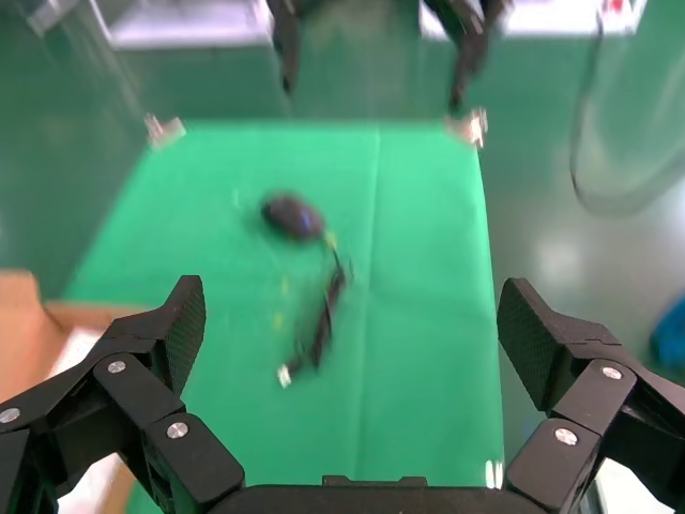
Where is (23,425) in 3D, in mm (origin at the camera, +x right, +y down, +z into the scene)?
(-62, 33, 87)

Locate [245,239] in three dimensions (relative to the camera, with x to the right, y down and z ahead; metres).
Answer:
(-0.142, -0.026, 0.679)

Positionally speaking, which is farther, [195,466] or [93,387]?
[93,387]

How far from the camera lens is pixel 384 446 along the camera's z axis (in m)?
0.482

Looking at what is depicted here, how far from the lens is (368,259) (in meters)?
0.637

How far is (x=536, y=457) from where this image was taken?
0.081m

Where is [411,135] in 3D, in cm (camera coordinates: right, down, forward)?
(11.7, -20.7, 79.9)

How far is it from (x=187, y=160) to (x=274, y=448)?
52.5 cm

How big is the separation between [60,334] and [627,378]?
62.7 cm

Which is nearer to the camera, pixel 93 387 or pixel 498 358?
pixel 93 387

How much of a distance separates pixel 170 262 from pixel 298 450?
0.328 m

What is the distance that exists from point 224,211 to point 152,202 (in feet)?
0.417

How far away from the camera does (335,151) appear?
78.7 cm

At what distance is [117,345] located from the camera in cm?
11.4

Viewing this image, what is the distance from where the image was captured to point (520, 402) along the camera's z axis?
0.511 metres

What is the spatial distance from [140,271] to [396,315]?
1.198 ft

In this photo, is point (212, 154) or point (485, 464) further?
point (212, 154)

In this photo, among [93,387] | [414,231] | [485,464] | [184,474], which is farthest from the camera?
[414,231]

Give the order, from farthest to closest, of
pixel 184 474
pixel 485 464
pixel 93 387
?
pixel 485 464
pixel 93 387
pixel 184 474

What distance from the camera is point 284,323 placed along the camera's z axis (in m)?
0.583

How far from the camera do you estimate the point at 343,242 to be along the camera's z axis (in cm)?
66.0

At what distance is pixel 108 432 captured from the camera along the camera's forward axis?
0.336ft

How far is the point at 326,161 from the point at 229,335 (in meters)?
0.344
